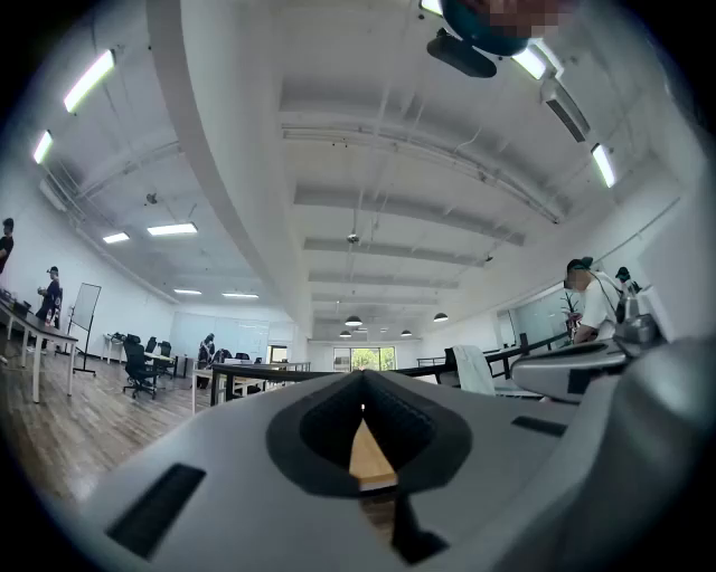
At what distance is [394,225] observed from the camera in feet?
11.443

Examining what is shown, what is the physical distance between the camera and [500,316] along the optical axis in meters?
5.353

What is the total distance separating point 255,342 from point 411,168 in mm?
6256

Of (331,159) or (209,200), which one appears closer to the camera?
(209,200)

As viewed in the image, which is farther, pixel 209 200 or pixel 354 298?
pixel 354 298

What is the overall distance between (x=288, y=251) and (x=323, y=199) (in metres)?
1.111

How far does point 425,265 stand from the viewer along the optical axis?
193.94 inches

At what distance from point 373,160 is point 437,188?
1300 millimetres

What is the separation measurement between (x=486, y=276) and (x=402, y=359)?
4.524 metres

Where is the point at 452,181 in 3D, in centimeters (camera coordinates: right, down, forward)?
(157.4, -176.8, 235.3)

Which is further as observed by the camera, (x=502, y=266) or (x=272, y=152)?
(x=502, y=266)

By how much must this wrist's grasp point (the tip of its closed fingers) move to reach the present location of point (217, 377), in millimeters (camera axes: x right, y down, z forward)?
(-1136, 674, 914)

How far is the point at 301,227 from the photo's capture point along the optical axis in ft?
11.319

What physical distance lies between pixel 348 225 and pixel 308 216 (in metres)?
0.857

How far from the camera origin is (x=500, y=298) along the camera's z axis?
461.8 centimetres

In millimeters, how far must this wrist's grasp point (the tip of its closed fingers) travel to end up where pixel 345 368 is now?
7033

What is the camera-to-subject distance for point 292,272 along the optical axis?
131.28 inches

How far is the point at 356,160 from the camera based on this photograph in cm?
211.8

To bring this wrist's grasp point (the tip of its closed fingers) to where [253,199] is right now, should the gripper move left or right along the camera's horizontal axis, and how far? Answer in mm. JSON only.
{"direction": "left", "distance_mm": 988}

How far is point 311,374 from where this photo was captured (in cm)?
121.5

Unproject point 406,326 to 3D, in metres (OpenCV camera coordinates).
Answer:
(2.070, 1.737, 7.020)

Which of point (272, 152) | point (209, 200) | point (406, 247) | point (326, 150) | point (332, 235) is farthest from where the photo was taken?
point (406, 247)

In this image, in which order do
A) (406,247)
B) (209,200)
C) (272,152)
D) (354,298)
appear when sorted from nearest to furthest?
(209,200), (272,152), (406,247), (354,298)

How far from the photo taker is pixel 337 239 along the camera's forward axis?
12.853ft

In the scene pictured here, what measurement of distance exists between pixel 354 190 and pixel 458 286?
5.308 meters

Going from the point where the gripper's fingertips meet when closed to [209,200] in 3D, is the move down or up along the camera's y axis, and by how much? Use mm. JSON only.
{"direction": "up", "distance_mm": 702}

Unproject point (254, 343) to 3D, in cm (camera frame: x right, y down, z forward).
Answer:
(-345.9, 190.1, 495.6)
